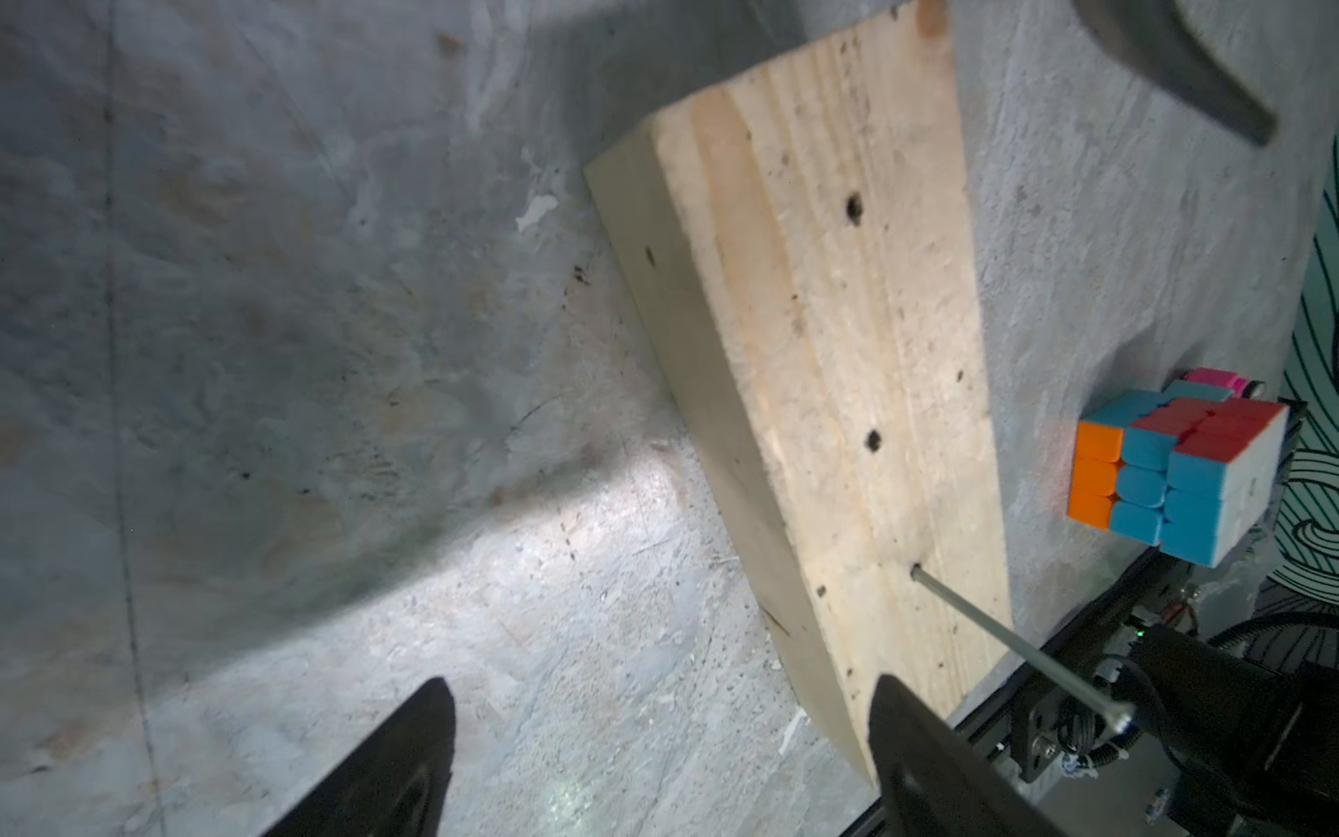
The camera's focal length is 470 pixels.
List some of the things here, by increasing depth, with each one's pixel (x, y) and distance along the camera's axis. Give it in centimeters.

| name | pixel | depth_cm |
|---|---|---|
| wooden block | [791, 236] | 9.7 |
| rubik's cube | [1185, 469] | 21.0 |

